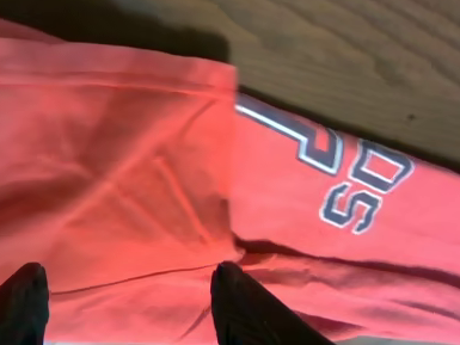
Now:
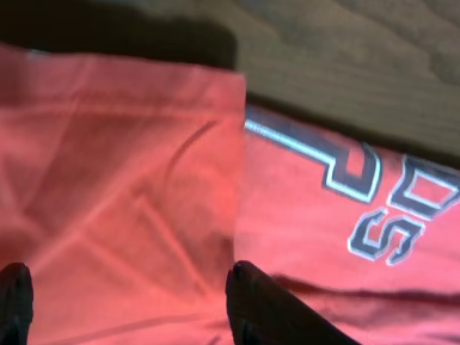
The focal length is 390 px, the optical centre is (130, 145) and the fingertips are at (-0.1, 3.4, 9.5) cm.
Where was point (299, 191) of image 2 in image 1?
[279, 162]
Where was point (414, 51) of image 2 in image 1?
[361, 56]
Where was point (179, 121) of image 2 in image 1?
[190, 98]
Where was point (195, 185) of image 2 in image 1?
[200, 151]
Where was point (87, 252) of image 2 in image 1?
[118, 201]
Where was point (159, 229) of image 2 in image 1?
[172, 187]
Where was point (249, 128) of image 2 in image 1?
[239, 108]
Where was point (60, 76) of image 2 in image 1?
[108, 59]
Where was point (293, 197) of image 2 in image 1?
[274, 168]
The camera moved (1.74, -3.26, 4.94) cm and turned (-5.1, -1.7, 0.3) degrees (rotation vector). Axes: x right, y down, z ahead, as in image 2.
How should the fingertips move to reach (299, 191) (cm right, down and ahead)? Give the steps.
In image 1: (279, 162)
Lens distortion: small
With the camera's turn undone = (279, 162) rotated by (5.1, 1.7, -0.3) degrees = (292, 126)
Shift in y = 126 - 191 = -65 px
Pixels from centre = 126 - 145 = -19 px
Depth = (focal length · move down - pixels from centre · move ahead) / shift = (390 · (-3.26) - (-19) · 4.94) / (-65) = (-1271.4 - (-93.86)) / (-65) = -1177.54 / (-65) = 18.1 cm
Right of the camera = (x - centre x) · depth / focal length = (299 - 130) · 18.1 / 390 = 7.8 cm
Down from the camera = (y - centre y) · depth / focal length = (191 - 145) · 18.1 / 390 = 2.1 cm
From the fingertips = (right, down, depth) - fingertips = (7.8, 2.1, 18.1) - (-0.1, 3.4, 9.5) = (7.9, -1.3, 8.6) cm
Between the fingers? no
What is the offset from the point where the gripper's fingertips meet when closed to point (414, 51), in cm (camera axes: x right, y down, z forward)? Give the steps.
In image 1: (361, 56)
Lens distortion: small
With the camera's turn undone = (361, 56) rotated by (5.1, 1.7, -0.3) degrees = (382, 15)
Shift in y = 15 - 51 = -36 px
Pixels from centre = 15 - 145 = -130 px
Depth = (focal length · move down - pixels from centre · move ahead) / shift = (390 · (-3.26) - (-130) · 4.94) / (-36) = (-1271.4 - (-642.2)) / (-36) = -629.2 / (-36) = 17.5 cm
Right of the camera = (x - centre x) · depth / focal length = (414 - 130) · 17.5 / 390 = 12.7 cm
Down from the camera = (y - centre y) · depth / focal length = (51 - 145) · 17.5 / 390 = -4.2 cm
From the fingertips = (right, down, depth) - fingertips = (12.7, -4.2, 17.5) - (-0.1, 3.4, 9.5) = (12.8, -7.6, 8.0) cm
Between the fingers? no
